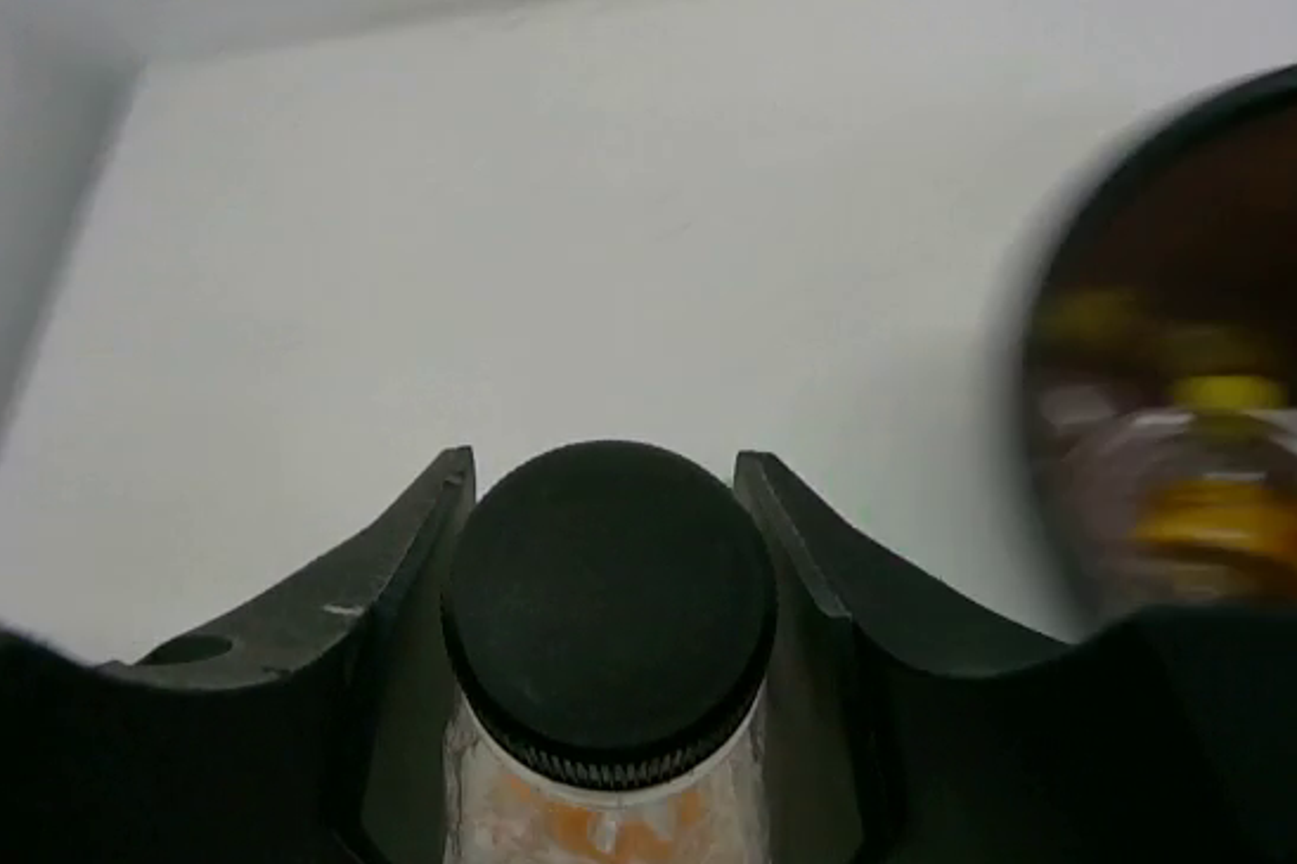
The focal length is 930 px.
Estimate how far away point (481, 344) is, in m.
0.616
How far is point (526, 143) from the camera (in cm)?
66.7
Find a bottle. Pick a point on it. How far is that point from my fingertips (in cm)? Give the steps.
Where the fingertips would meet: at (605, 472), depth ~ 14.9 cm
Bottle: at (609, 597), depth ~ 9.7 cm
Forward = object depth - fingertip depth = 9.7 - 14.9 = -5.2 cm
Right of the fingertips ~ 0.1 cm
Down from the fingertips ~ 0.5 cm
Distance = sqrt(forward**2 + right**2 + down**2) = sqrt((-5.2)**2 + 0.1**2 + 0.5**2) = 5.2 cm
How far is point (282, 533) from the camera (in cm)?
61.6
